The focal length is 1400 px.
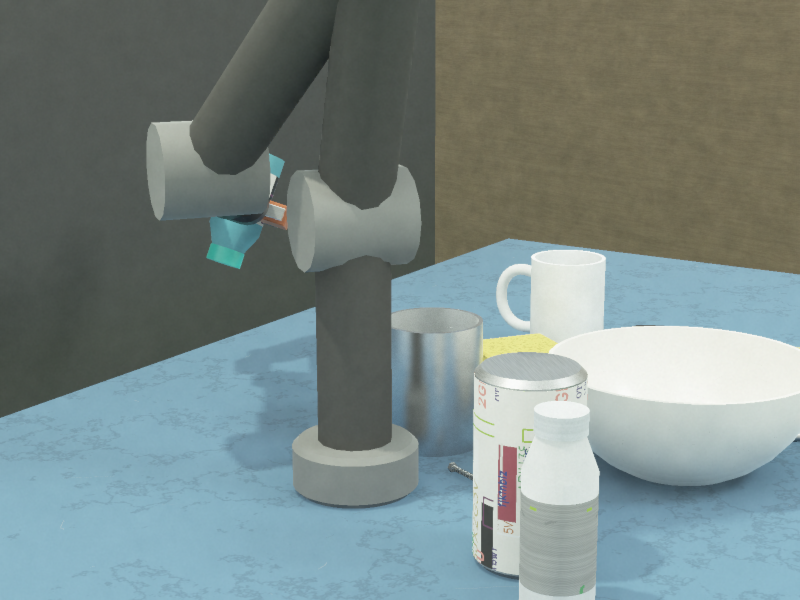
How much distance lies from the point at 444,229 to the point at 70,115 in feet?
12.565

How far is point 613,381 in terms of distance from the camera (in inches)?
41.70

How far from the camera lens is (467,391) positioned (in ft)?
3.325

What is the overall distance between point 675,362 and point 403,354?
218 millimetres

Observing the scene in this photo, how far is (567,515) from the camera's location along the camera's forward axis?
2.469 ft

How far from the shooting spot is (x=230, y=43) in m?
1.452

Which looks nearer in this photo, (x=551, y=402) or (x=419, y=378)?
(x=551, y=402)

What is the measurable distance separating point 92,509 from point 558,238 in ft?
12.460

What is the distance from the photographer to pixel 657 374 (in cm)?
106.9

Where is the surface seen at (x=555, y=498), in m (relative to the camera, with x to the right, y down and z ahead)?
(0.083, 0.106, 0.751)

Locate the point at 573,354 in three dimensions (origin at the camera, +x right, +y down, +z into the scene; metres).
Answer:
(0.129, 0.040, 1.039)

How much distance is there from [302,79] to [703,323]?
636 millimetres

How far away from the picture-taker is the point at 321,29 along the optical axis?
0.838 meters

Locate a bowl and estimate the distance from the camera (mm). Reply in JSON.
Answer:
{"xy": [688, 376], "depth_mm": 1066}

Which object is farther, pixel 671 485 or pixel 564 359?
pixel 671 485

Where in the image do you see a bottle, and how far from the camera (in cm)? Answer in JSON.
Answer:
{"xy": [559, 507], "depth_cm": 75.1}

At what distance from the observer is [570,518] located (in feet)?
2.471

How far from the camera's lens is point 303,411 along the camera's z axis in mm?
1116
